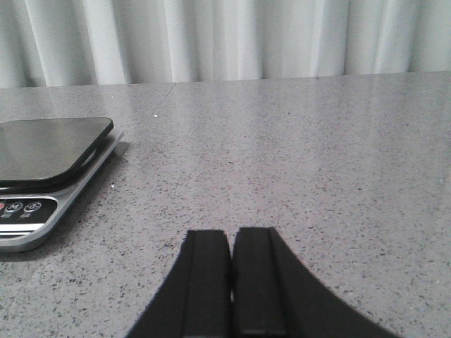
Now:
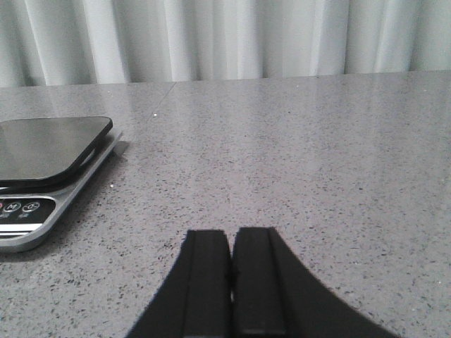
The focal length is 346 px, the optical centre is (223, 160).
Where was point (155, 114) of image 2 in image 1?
[155, 115]
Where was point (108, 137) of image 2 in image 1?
[109, 138]
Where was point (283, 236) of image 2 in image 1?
[283, 236]
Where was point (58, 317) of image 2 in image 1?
[60, 316]
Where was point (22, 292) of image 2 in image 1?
[25, 291]
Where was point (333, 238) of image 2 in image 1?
[332, 238]
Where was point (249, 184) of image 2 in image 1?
[249, 185]
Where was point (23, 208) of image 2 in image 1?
[25, 208]
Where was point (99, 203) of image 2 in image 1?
[100, 204]
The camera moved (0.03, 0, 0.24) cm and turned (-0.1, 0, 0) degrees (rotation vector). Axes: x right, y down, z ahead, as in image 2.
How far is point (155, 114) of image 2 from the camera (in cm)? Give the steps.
Match in image 1: (155, 115)
Lens distortion: small
With the camera's turn undone = (155, 115) rotated by (0.1, 0, 0) degrees = (155, 114)
Disparity in x = 155 - 155 = 0 px, too small to triangulate
Depth by eye ≈ 50.8 cm
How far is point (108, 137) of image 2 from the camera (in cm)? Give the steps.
Match in image 1: (109, 138)
Lens distortion: small
With the camera's turn undone = (109, 138) rotated by (0.1, 0, 0) degrees = (109, 137)
Disparity in x = 109 - 108 = 1 px, too small to triangulate
Depth by eye ≈ 37.7 cm
